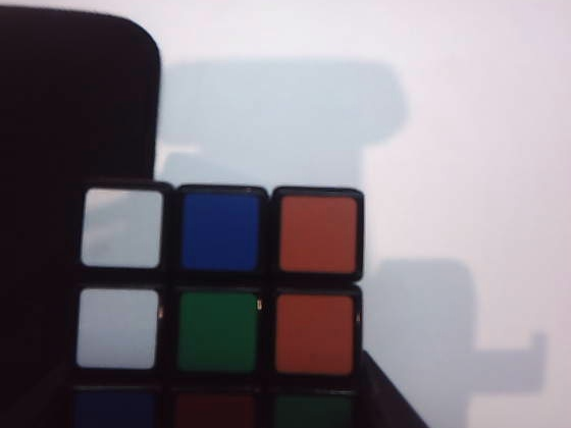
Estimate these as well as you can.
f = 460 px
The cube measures 1.6 cm across.
